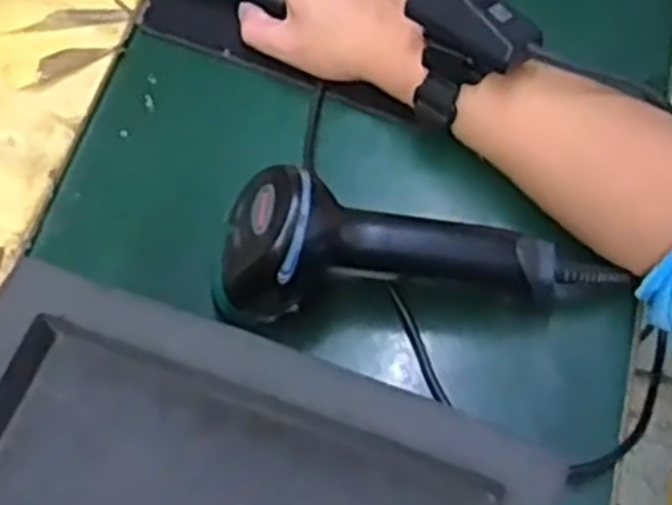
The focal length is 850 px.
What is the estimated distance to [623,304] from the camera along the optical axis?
17.52 inches

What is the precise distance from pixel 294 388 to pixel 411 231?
135mm

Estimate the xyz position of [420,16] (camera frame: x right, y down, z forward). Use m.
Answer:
(0.045, -0.125, 0.450)

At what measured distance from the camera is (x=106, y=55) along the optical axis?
20.66 inches

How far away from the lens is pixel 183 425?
328 millimetres

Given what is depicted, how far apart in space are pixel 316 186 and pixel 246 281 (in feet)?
0.194

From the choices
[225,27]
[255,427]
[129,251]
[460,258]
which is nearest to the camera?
[255,427]

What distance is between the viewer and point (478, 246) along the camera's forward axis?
41.8cm

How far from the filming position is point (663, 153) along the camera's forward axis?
39.6cm

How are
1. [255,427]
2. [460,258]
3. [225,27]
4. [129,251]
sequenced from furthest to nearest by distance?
1. [225,27]
2. [129,251]
3. [460,258]
4. [255,427]

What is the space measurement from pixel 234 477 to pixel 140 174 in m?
0.235

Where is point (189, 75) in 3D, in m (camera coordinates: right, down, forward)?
(-0.089, -0.108, 0.530)

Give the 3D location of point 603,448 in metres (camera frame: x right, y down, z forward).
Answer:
(0.133, 0.097, 0.413)

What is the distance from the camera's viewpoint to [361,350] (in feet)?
1.504

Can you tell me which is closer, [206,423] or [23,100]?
[206,423]

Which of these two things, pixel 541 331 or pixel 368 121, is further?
pixel 368 121

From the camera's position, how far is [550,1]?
60.9cm

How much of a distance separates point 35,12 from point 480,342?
34.0 centimetres

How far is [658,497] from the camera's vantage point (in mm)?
1105

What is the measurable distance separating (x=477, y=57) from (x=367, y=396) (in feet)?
0.696

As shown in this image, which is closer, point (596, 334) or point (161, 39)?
point (596, 334)

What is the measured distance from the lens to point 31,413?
0.332 m

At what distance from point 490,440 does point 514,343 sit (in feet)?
0.519
